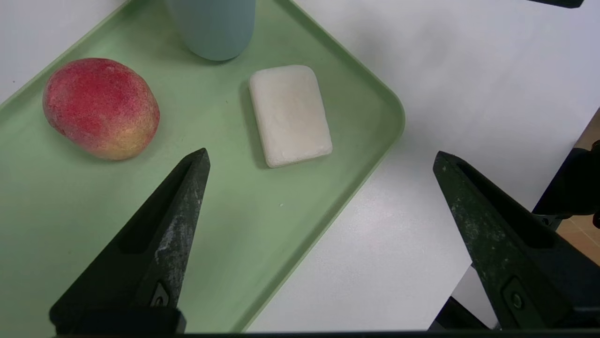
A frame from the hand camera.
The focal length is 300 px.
Point x=401, y=245 lies at a distance from the pink-red peach at x=101, y=108 of about 11 inches.
Given the pink-red peach at x=101, y=108 and point x=401, y=245, the farther one from the lens is point x=401, y=245.
Relative to the camera, point x=293, y=143 sits at a depth of 10 inches.
The z-distance from the camera to point x=162, y=28 is 11 inches.
From the viewpoint of this photo, point x=564, y=80 is 14 inches away.
From the look of it, point x=170, y=67 is 11 inches from the camera.
